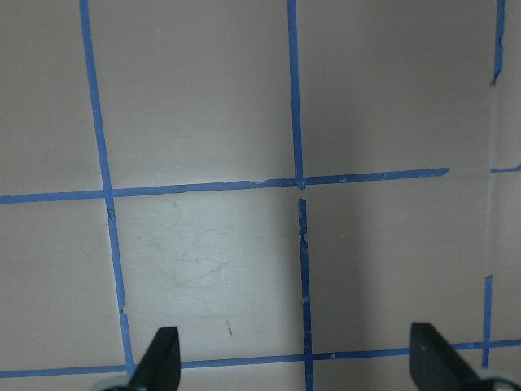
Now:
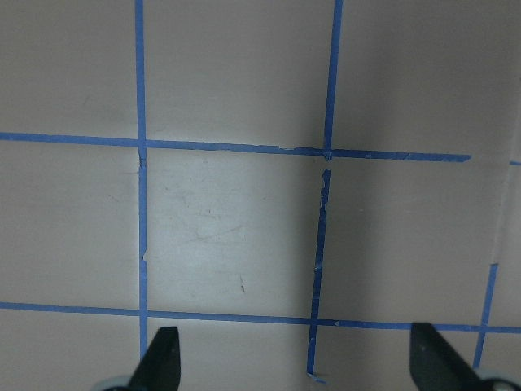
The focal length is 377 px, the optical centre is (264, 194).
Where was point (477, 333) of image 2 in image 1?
[480, 350]
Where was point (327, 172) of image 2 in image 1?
[303, 201]
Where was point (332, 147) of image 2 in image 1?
[304, 175]
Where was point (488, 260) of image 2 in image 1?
[481, 273]
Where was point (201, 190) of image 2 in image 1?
[175, 234]
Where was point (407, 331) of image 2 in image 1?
[407, 354]
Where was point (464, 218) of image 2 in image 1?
[451, 233]
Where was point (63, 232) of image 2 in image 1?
[38, 293]
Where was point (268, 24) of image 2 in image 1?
[223, 59]
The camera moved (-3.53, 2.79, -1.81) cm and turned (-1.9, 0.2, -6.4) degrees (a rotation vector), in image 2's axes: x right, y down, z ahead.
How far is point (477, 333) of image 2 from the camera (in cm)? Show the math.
In image 1: (480, 350)
Lens distortion: small
With the camera's turn undone = (480, 350) rotated by (1.9, -0.2, 6.4) degrees = (458, 358)
Parallax in y = 358 − 333 = 25 px
Pixels from centre = 358 − 194 = 164 px
Depth = (focal length × move down − pixels from centre × move ahead) ÷ parallax = (377 × 2.79 − 164 × (-1.81)) ÷ 25 = (1051.83 − (-296.84)) ÷ 25 = 1348.67 ÷ 25 = 53.9 cm
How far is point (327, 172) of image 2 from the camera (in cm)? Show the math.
In image 1: (303, 201)
Lens distortion: small
With the camera's turn undone = (303, 201) rotated by (1.9, -0.2, 6.4) degrees = (301, 193)
Parallax in x = 301 − 327 = -26 px
Pixels from centre = 301 − 264 = 37 px
Depth = (focal length × move right − pixels from centre × move ahead) ÷ parallax = (377 × (-3.53) − 37 × (-1.81)) ÷ (-26) = (-1330.81 − (-66.97)) ÷ (-26) = -1263.84 ÷ (-26) = 48.6 cm
